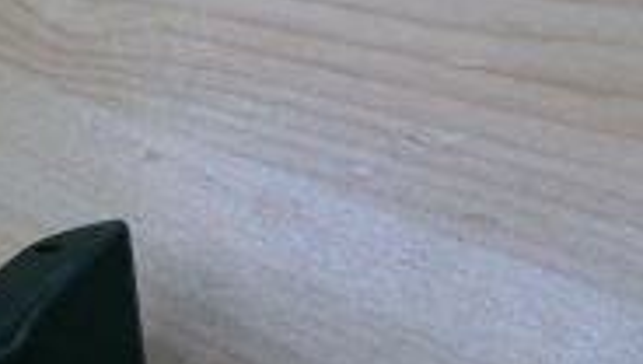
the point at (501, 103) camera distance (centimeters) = 11.9
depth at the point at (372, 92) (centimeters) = 12.2
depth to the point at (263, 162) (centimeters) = 11.7
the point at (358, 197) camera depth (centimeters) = 11.2
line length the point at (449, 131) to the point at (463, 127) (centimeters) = 0.2
